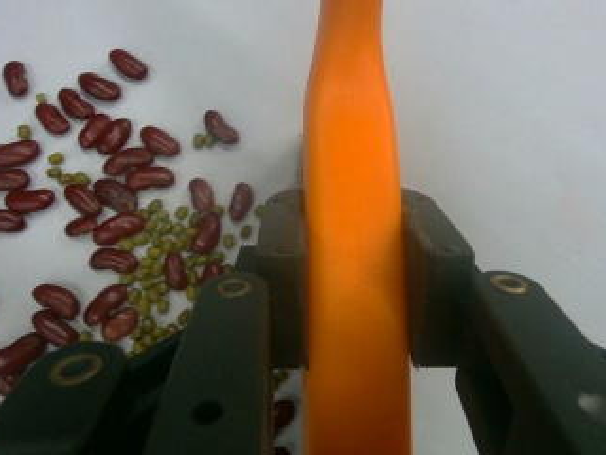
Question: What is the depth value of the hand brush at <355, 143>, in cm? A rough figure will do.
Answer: Close to 8 centimetres.

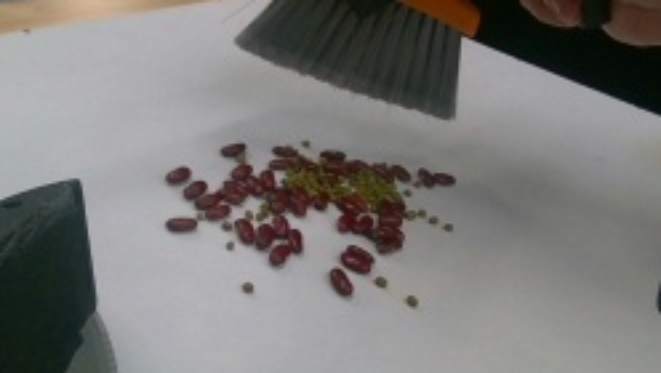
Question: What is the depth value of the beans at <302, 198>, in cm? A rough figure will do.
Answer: Close to 32 centimetres.

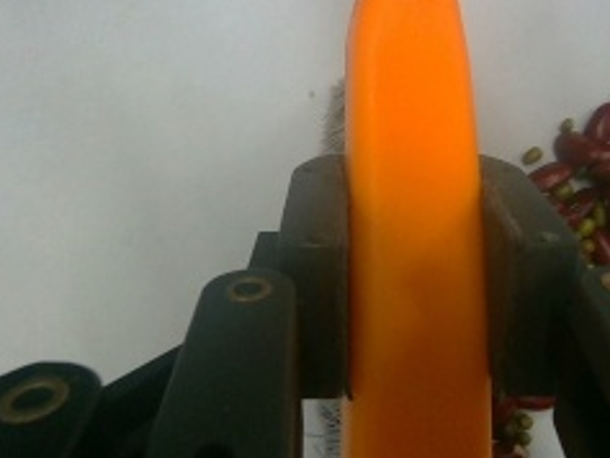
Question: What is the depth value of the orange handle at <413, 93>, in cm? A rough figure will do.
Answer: Close to 8 centimetres.

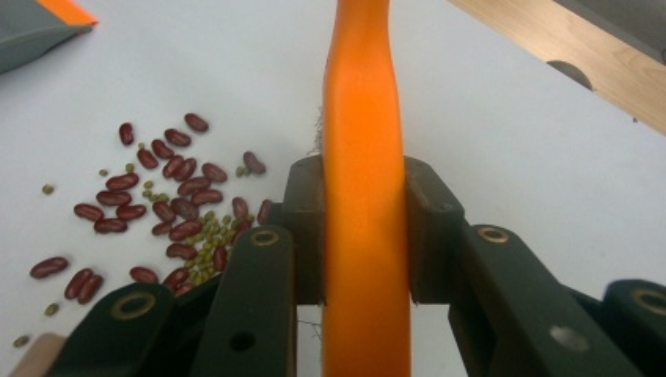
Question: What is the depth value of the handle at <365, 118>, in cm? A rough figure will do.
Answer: Close to 8 centimetres.

